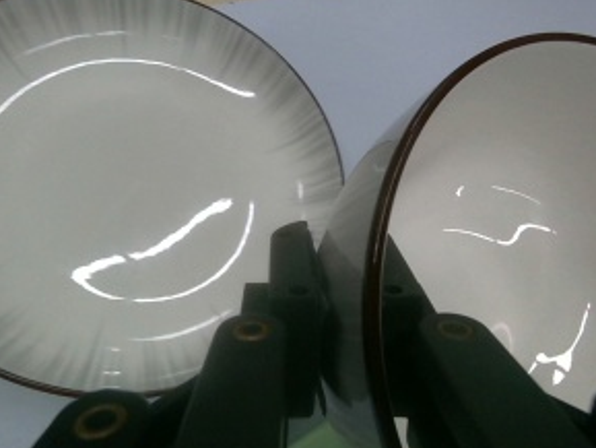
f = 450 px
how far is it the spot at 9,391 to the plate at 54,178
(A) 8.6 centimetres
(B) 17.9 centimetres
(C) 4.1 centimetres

A

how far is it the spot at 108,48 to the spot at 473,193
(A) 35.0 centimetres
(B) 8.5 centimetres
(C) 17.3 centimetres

C

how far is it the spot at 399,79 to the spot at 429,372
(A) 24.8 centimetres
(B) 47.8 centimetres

A

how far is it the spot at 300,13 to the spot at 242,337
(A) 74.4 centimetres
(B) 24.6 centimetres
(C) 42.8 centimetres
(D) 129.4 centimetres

B

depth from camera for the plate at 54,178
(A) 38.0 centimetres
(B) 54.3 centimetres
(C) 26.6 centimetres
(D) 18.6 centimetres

D

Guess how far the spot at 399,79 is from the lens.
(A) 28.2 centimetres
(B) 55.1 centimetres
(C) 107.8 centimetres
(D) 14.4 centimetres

A

